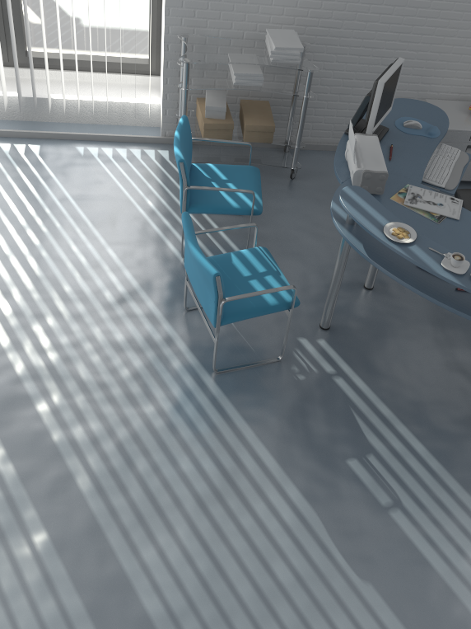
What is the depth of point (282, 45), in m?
4.746
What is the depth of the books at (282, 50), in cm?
476.0
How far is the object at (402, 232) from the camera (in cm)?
343.2
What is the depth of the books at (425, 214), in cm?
390.0
